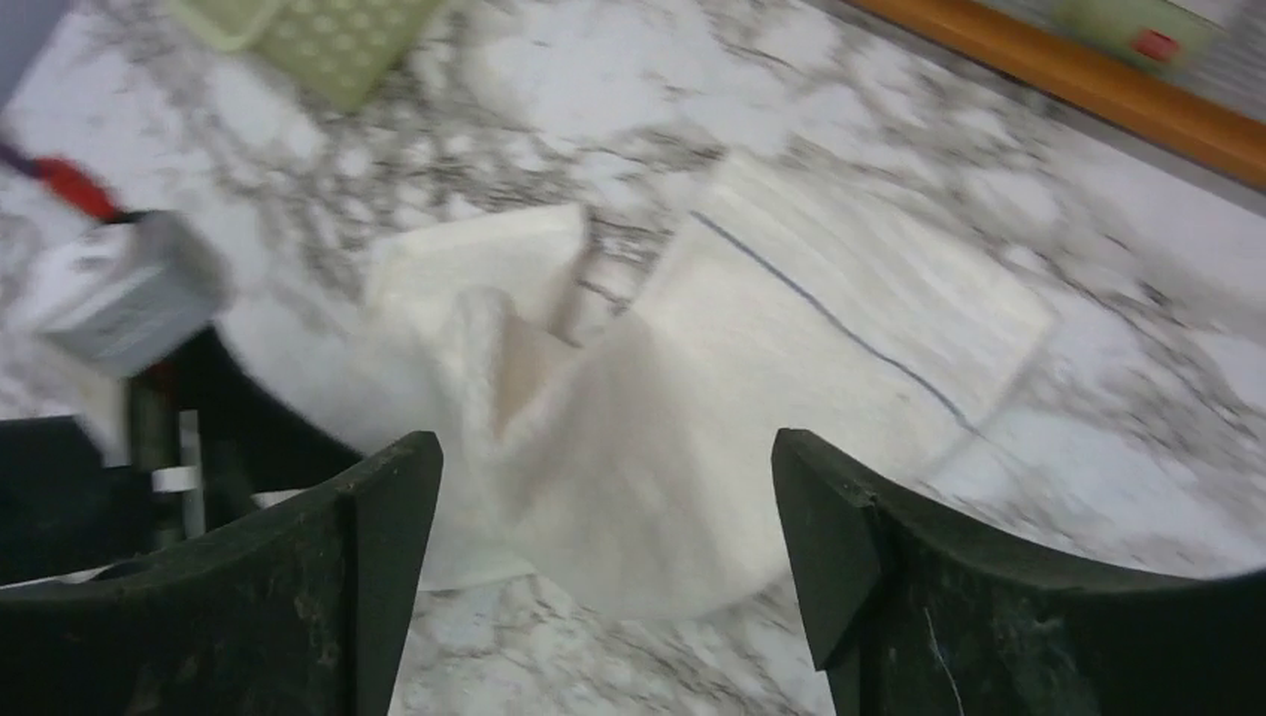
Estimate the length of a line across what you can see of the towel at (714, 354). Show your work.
Actual span ≈ 16.7 cm
Endpoints: (677, 234), (782, 574)
Span in pixels = √((782 − 677)² + (574 − 234)²) = 356 px
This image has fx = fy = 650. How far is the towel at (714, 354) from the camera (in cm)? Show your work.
Distance from the camera = focal length × actual span / span in pixels = 650 × 16.7 / 356 = 30.5 cm
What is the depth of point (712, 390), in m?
0.306
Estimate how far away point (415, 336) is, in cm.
35.1
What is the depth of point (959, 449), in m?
0.275
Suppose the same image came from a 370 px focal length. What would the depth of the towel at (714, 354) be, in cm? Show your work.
Distance from the camera = focal length × actual span / span in pixels = 370 × 16.7 / 356 = 17.4 cm
